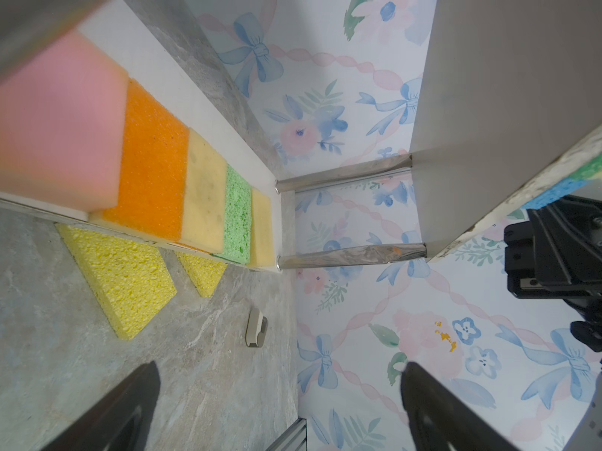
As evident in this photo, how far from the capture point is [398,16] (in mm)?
504

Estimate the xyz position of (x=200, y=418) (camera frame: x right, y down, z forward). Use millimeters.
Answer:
(-141, 253, 338)

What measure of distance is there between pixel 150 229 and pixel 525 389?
85.5cm

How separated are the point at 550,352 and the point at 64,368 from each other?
3.013 ft

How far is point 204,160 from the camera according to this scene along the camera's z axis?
10.84 inches

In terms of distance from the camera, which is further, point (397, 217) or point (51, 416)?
point (397, 217)

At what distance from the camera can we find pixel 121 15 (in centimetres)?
21.4

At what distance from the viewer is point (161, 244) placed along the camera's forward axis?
0.233 metres

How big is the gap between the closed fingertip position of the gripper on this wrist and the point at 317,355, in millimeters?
778

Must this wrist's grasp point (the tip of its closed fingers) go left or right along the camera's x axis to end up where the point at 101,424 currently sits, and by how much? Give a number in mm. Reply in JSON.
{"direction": "left", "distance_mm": 43}

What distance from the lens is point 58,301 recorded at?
19.6cm

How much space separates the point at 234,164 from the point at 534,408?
2.713ft

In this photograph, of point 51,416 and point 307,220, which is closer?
point 51,416

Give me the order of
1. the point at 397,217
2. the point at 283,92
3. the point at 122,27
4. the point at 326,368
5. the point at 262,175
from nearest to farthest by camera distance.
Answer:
the point at 122,27, the point at 262,175, the point at 283,92, the point at 326,368, the point at 397,217

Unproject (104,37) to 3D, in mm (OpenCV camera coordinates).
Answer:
(-160, -144, 195)

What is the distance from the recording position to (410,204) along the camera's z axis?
0.868 m

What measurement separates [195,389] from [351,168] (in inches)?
17.29

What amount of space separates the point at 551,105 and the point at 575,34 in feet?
0.083

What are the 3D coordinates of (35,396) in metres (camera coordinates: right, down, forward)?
(-0.203, 0.122, 0.173)

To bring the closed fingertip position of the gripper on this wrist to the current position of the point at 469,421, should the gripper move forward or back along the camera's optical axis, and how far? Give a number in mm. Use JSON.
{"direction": "back", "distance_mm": 25}

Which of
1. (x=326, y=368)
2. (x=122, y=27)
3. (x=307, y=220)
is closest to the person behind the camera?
(x=122, y=27)

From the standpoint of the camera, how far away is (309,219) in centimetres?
96.5

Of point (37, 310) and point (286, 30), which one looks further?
point (286, 30)

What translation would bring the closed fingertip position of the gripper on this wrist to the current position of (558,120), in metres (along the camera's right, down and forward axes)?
(0.117, -0.094, 0.025)

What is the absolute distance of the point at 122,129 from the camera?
0.171 m

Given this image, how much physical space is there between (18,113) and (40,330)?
0.525ft

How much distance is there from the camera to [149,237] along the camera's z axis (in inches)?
8.15
